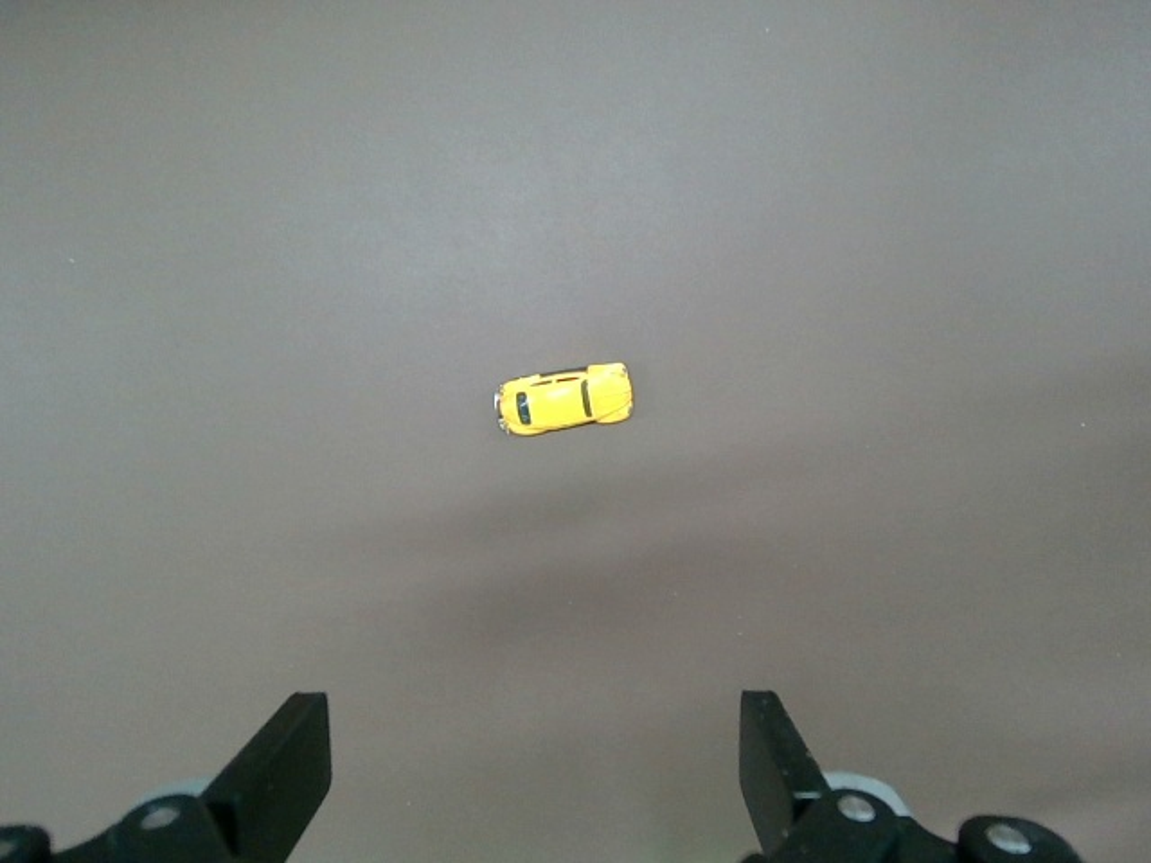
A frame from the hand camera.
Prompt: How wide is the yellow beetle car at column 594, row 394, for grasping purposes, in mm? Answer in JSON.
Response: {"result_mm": 44}

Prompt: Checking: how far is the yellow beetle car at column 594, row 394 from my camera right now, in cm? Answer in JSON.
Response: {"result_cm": 54.8}

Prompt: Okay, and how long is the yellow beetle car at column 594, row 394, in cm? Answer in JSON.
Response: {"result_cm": 10.7}

